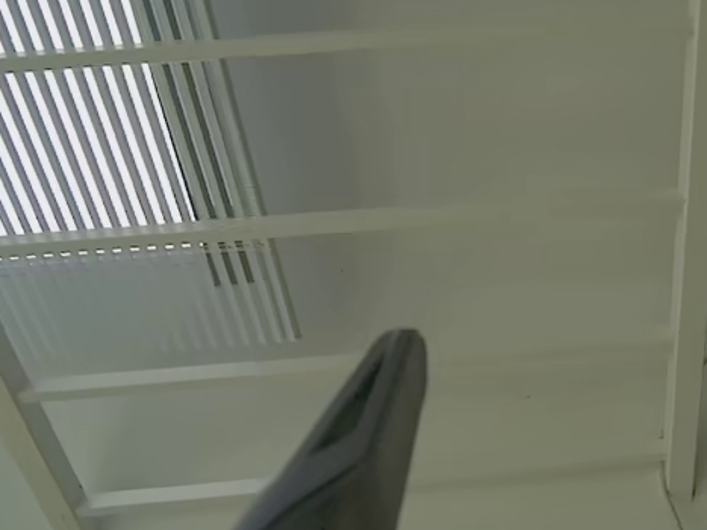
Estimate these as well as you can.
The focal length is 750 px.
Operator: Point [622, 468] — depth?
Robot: About 95.3 cm
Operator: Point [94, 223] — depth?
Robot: About 92.9 cm
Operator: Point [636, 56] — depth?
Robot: About 87.7 cm
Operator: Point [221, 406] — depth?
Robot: About 109.3 cm
